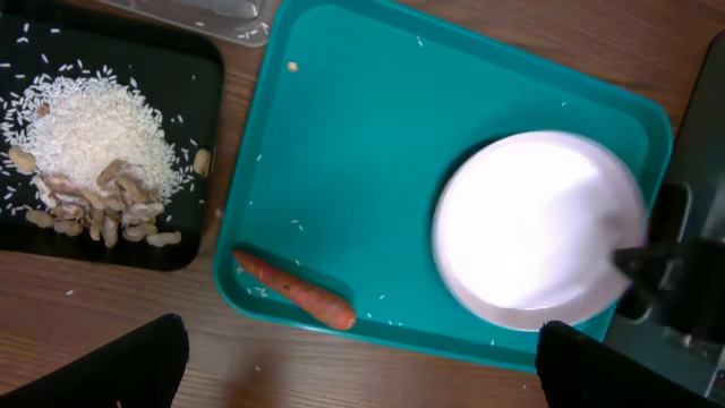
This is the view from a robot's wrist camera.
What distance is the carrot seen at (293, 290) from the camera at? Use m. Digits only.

0.328

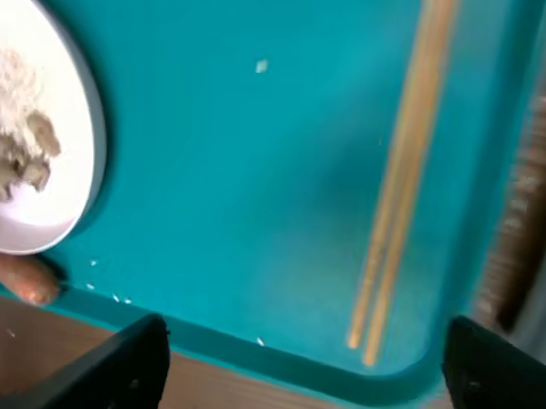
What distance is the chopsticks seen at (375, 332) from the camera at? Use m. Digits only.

0.216

